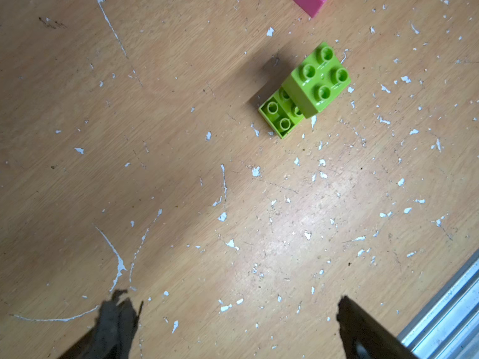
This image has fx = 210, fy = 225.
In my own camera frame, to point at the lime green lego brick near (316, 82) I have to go up.
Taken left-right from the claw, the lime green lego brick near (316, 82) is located 6 cm right.
